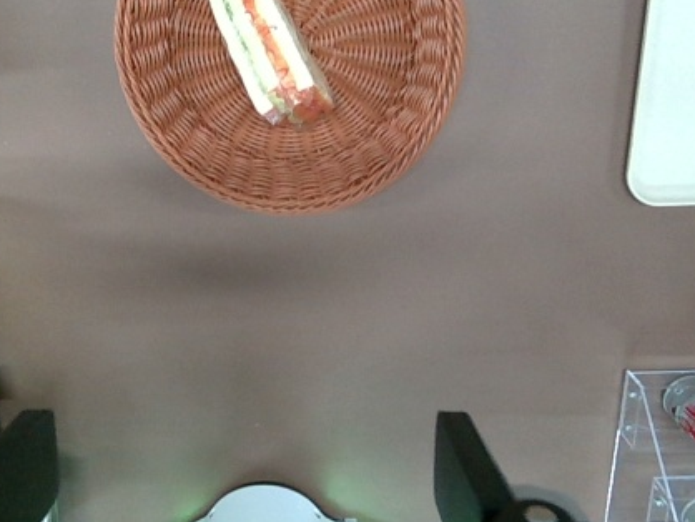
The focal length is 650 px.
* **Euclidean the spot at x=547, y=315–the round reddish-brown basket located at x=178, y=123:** 17 in
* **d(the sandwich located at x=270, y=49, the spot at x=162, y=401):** 17 in
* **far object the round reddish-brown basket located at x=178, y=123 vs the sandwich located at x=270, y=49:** The round reddish-brown basket
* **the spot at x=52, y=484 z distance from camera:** 6 in
